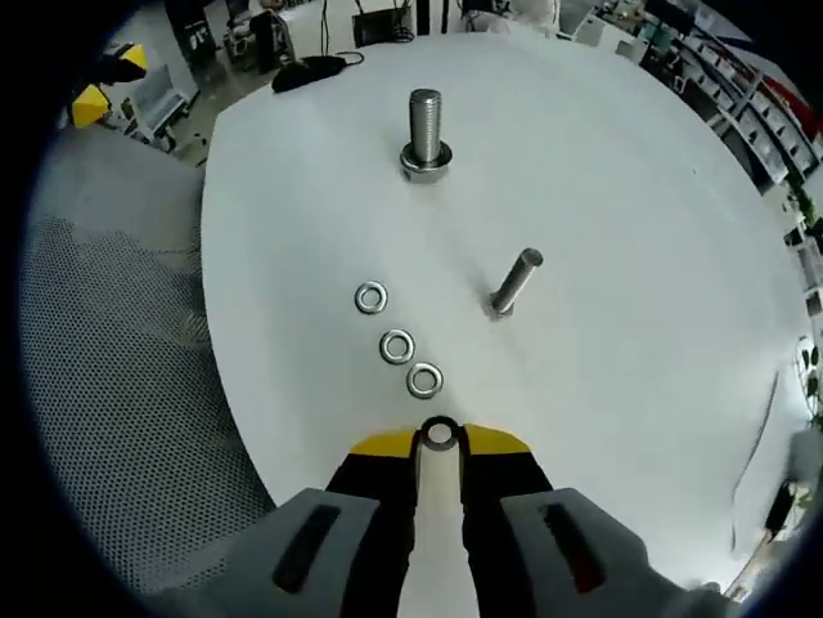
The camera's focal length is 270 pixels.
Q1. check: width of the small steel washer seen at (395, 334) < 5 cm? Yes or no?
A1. yes

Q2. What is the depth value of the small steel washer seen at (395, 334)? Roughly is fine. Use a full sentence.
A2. The small steel washer seen at (395, 334) lies at roughly 15 cm from the camera.

